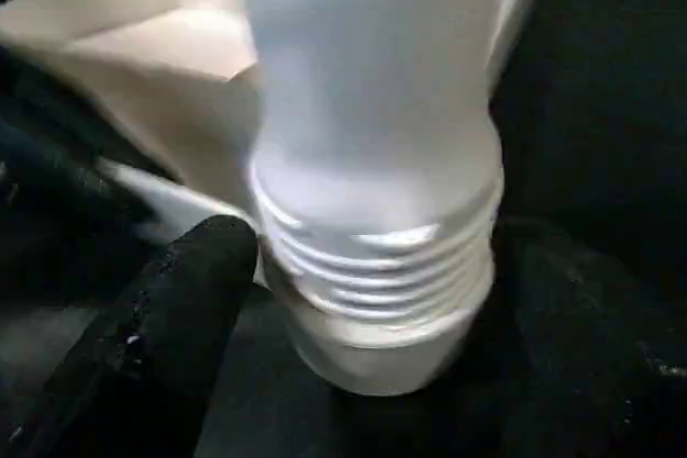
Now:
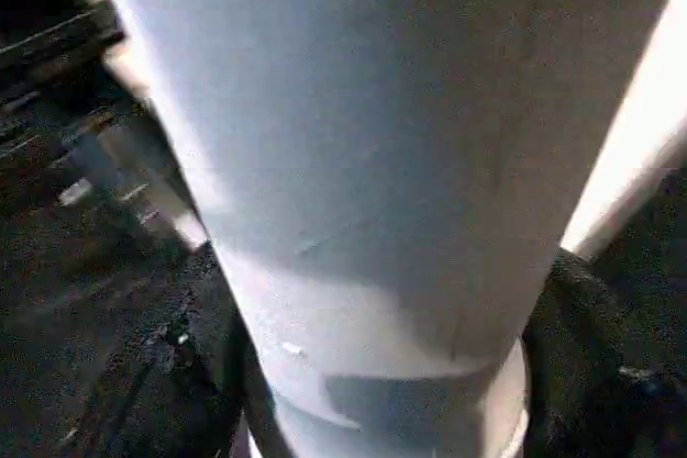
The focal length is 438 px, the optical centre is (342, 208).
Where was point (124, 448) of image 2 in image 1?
on the gripper
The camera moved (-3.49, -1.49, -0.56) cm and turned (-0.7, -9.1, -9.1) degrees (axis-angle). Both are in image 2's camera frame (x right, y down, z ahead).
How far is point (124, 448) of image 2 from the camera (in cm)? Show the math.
In image 1: it moves with the camera, so can't triangulate
Estimated depth ≈ 5.6 cm
